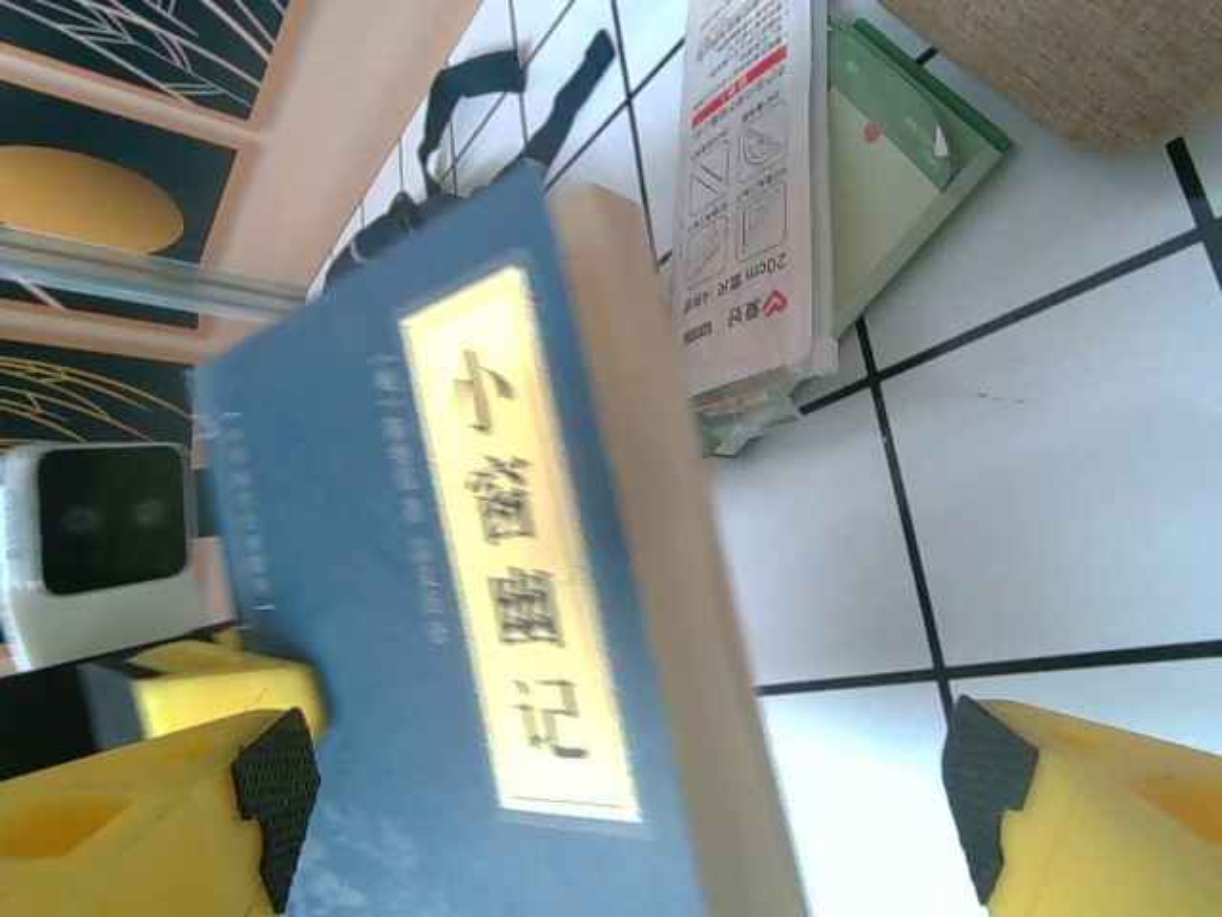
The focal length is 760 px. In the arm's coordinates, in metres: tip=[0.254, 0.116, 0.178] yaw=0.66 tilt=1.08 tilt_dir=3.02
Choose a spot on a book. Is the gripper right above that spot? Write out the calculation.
Book: at (464, 511)
Where the gripper would land: (1157, 674)
Gap right in the picture: about -0.042 m
Gap up in the picture: about 0.035 m
Picture right, in the arm's axes = (cos(yaw), sin(yaw)) = (cos(0.66), sin(0.66)) = (0.790, 0.613)
Picture up, in the arm's axes = (-sin(yaw), cos(yaw)) = (-0.613, 0.790)
Move = gap right * picture right + gap up * picture up = -0.042 * (0.790, 0.613) + 0.035 * (-0.613, 0.790) = (-0.055, 0.002) m
Goal = tip + move = (0.254, 0.116) + (-0.055, 0.002) = (0.199, 0.118) m
Distance to move = sqrt((-0.055)^2 + 0.002^2) = 0.055 m
Lined up (within 0.02 m)? 0.055 >= 0.02, so no
